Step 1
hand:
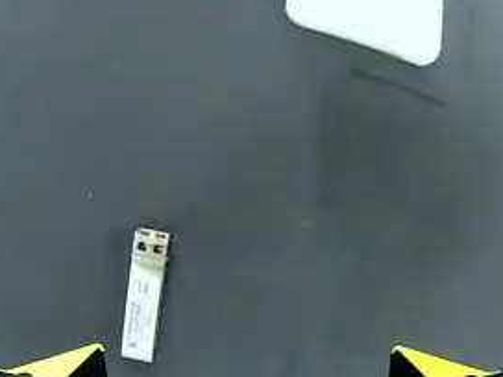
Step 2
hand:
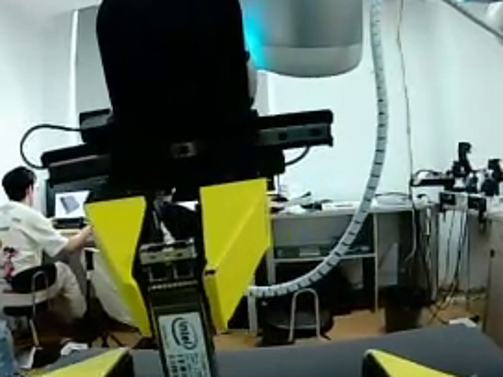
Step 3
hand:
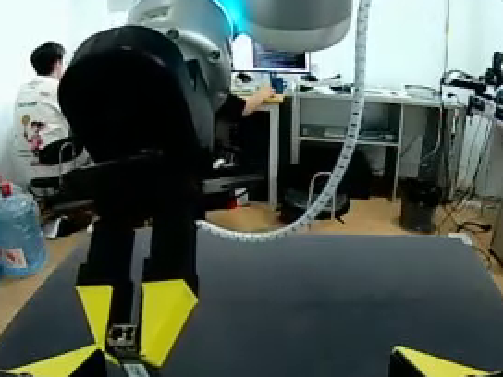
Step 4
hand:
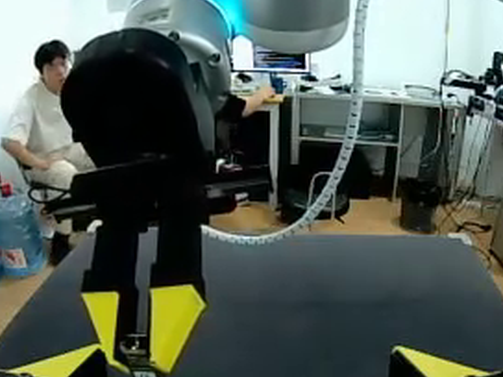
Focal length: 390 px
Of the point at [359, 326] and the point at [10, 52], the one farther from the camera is the point at [10, 52].
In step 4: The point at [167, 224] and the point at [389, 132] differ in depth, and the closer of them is the point at [167, 224].
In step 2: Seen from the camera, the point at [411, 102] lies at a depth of 287.7 cm.
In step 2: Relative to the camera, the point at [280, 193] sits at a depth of 284.4 cm.
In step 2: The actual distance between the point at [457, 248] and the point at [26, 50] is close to 368.1 cm.
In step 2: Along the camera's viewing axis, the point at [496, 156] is 279.7 cm out.
